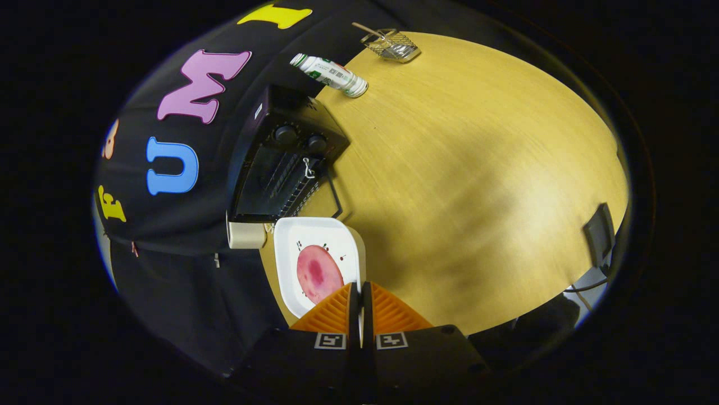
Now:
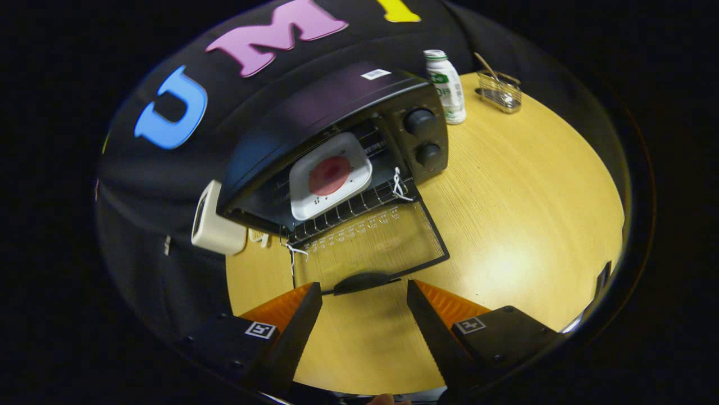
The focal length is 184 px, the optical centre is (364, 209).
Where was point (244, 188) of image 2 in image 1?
[234, 201]
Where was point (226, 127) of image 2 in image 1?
[219, 159]
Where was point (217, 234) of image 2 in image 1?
[244, 235]
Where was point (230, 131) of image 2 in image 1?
[223, 160]
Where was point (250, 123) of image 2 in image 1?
[234, 149]
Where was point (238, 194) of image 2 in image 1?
[234, 205]
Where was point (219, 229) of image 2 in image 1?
[243, 230]
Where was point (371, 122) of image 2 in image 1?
[262, 147]
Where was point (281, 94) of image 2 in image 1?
[242, 122]
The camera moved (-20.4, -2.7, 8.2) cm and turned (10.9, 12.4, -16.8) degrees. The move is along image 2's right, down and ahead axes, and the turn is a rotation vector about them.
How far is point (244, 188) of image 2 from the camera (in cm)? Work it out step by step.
Match in image 1: (234, 201)
Lens distortion: too large to triangulate
Estimated depth ≈ 19.3 cm
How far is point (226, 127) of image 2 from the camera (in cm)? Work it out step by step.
Match in image 1: (219, 159)
Lens distortion: too large to triangulate
Estimated depth ≈ 40.3 cm
